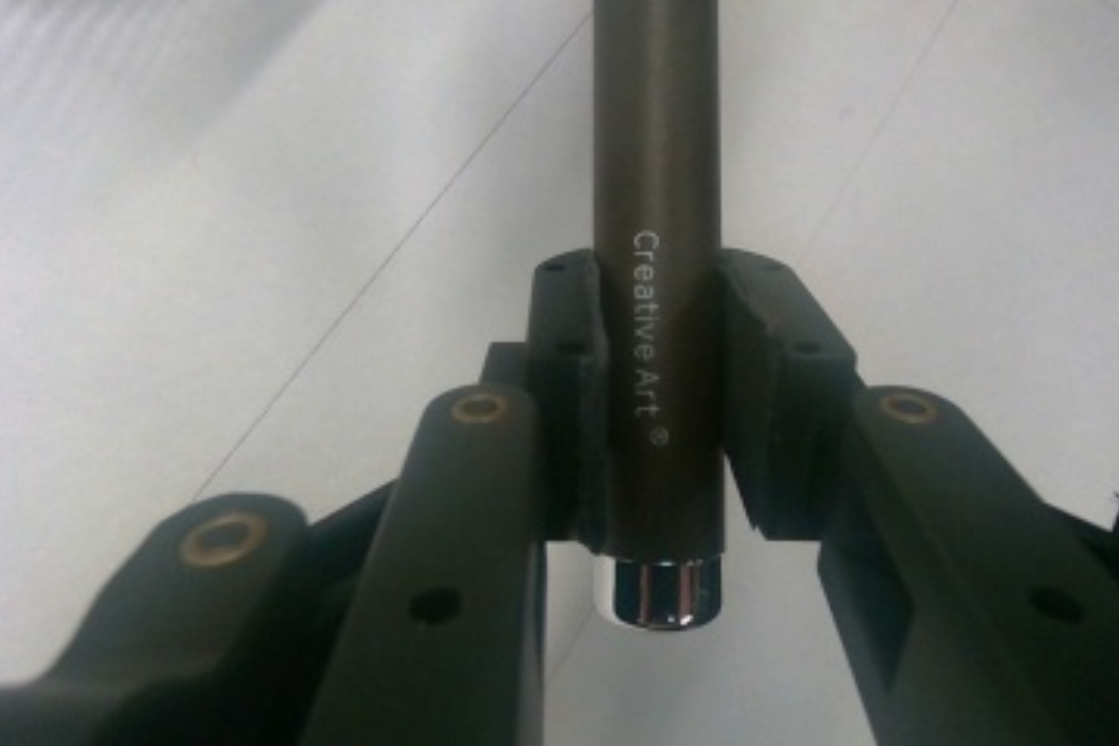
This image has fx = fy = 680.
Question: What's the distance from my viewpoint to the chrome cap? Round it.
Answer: 4 inches

